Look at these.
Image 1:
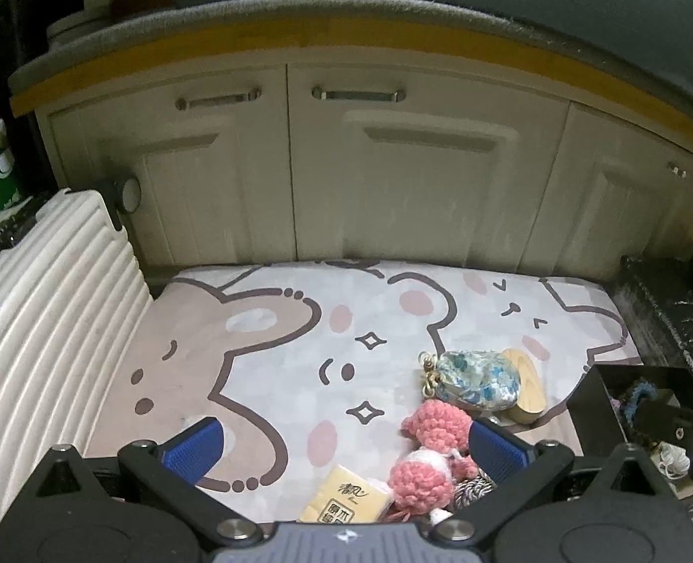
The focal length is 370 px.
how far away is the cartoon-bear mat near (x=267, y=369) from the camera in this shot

37.4 centimeters

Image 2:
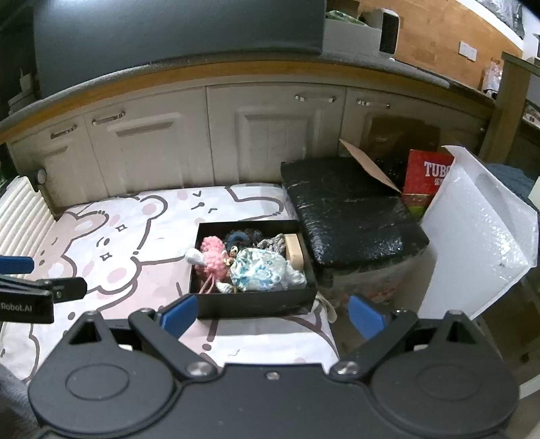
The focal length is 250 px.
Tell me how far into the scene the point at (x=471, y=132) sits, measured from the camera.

64.7 centimeters

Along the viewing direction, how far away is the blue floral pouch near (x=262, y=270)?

37.9 centimeters

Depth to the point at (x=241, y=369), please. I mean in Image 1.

37.4 centimeters

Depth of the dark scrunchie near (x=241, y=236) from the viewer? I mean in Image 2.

47.1 centimeters

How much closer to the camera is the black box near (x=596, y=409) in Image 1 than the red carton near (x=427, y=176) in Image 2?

23.3 centimeters

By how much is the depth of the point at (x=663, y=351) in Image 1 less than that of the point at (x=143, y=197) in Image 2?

27.6 centimeters

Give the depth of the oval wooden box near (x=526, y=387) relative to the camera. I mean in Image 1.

34.5 centimeters

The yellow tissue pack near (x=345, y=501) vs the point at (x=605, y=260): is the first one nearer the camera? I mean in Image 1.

Yes

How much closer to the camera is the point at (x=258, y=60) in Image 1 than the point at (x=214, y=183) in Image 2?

33.7 centimeters

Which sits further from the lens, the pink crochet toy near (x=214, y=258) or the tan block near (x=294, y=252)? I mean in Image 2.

The tan block

